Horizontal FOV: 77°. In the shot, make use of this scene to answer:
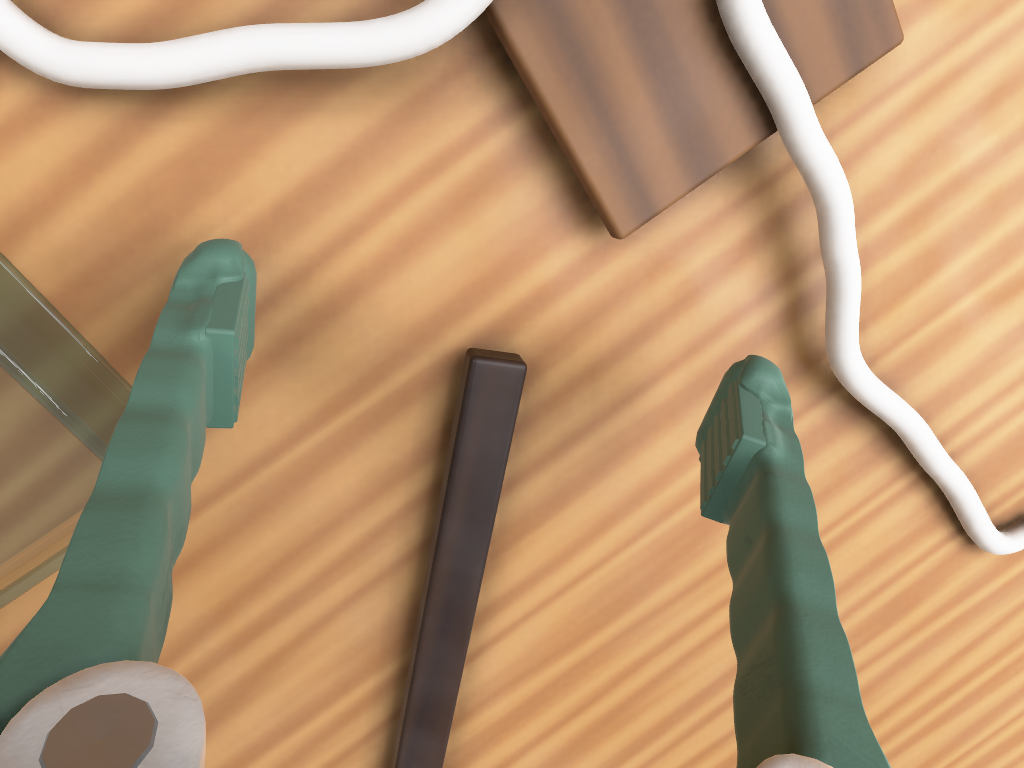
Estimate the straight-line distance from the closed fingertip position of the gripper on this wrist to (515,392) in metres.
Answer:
0.023

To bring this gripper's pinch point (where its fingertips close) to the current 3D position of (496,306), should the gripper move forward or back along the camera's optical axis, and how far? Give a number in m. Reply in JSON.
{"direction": "forward", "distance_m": 0.021}

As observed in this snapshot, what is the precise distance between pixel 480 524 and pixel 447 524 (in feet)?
0.035

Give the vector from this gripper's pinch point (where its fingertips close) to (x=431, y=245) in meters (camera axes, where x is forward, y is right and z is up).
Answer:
(0.011, -0.018, 0.031)

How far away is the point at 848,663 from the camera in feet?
0.313

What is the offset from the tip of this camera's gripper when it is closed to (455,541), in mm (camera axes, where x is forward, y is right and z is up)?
(31, -13, -60)

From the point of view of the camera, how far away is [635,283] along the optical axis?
8.04 inches

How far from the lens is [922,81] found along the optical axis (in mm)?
202

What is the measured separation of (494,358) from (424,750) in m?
0.150

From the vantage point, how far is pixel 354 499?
20.9 centimetres

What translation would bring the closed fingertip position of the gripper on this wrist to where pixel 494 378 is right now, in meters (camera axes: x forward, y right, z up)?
(0.015, 0.000, -0.007)

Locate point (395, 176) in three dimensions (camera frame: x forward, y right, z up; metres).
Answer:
(0.179, -0.032, 0.058)

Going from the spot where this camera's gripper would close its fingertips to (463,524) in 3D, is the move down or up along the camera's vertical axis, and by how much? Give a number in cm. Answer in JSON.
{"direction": "down", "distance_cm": 5.4}

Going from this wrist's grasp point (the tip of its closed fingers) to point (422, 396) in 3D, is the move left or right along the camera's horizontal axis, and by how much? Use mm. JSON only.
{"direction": "left", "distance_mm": 23}

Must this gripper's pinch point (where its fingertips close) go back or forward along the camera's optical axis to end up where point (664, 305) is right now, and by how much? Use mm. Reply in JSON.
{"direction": "forward", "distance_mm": 32}

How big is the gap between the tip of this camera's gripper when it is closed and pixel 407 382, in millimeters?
37

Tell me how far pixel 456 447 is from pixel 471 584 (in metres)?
0.051

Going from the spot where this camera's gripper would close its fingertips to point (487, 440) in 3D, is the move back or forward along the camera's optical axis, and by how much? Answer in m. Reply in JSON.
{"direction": "forward", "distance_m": 0.022}

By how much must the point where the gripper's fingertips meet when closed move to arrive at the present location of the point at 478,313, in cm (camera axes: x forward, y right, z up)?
(2.0, -0.5, 1.3)

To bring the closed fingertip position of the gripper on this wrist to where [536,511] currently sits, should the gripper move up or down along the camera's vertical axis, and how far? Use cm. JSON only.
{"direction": "down", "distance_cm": 5.4}
